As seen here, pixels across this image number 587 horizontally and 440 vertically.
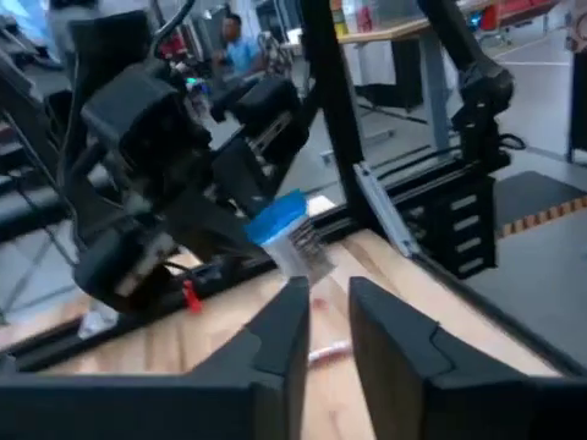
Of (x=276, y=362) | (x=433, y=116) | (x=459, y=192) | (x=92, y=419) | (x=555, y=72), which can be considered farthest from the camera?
(x=555, y=72)

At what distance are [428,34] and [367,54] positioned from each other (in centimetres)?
154.2

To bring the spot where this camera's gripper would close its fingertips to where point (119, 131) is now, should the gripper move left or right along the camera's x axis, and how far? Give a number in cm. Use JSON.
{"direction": "left", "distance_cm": 10.4}

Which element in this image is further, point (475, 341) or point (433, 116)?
point (433, 116)

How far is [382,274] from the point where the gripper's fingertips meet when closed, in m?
0.417

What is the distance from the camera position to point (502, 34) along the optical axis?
4603 mm

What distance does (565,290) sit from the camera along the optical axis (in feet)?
4.769

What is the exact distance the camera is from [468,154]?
66.7 centimetres

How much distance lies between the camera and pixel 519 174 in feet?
7.527

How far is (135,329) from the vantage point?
55.4 cm

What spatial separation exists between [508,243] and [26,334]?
1816 mm

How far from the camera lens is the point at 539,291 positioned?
4.872 ft

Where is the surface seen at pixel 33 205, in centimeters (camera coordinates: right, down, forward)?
(-52.5, -2.8, 79.4)

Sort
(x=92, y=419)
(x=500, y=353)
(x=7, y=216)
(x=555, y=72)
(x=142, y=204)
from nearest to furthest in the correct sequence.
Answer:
(x=92, y=419) → (x=142, y=204) → (x=500, y=353) → (x=7, y=216) → (x=555, y=72)

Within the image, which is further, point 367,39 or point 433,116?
point 433,116

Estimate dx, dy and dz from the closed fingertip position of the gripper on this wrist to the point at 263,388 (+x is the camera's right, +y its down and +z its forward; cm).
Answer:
(-1.3, -0.3, -6.9)

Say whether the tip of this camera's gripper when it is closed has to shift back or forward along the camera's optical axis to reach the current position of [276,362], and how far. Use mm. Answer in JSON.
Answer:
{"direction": "back", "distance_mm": 48}

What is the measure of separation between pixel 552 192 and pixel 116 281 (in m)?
2.305

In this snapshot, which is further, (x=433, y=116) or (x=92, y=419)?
(x=433, y=116)

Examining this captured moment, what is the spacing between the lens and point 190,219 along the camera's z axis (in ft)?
0.774

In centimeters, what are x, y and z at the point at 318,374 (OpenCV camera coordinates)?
(2.5, 15.6, 39.7)

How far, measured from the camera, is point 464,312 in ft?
1.361

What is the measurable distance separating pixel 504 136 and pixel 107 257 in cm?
64.1

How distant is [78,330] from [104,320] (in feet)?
0.148

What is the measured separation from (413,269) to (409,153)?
261.3 centimetres

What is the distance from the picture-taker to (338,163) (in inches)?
22.59

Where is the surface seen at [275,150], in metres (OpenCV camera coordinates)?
(-0.013, -0.052, 0.300)
